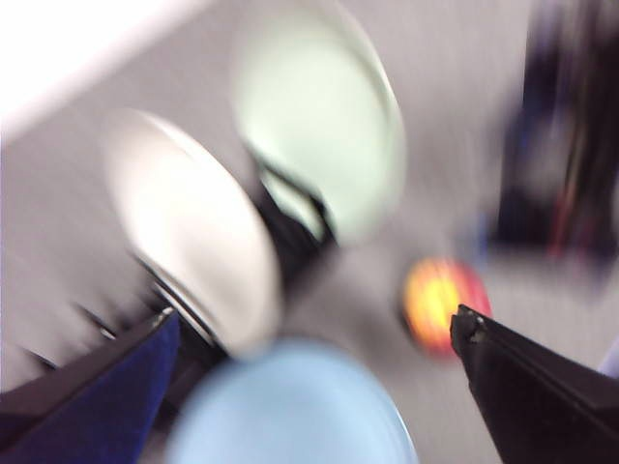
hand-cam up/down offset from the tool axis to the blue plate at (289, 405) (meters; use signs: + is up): -0.22
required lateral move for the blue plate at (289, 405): left
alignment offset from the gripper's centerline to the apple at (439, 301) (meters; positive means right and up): (0.10, -0.11)
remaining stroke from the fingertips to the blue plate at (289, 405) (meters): 0.21
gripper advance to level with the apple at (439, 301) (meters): 0.21
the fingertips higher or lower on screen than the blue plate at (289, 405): higher
